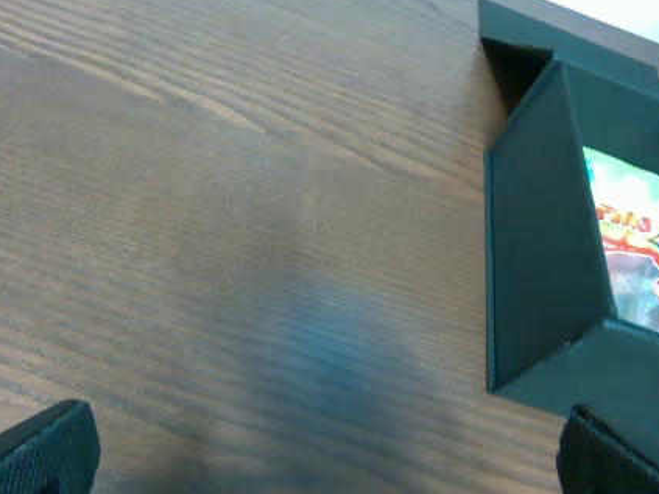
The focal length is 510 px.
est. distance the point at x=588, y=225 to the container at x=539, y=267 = 3.3 centimeters
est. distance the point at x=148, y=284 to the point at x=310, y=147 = 13.1 centimeters
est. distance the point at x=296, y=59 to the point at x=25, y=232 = 21.2 centimeters
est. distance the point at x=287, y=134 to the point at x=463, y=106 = 14.9 centimeters
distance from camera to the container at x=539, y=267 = 23.7 centimeters
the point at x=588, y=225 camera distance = 21.1 centimeters
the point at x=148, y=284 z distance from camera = 22.4 centimeters
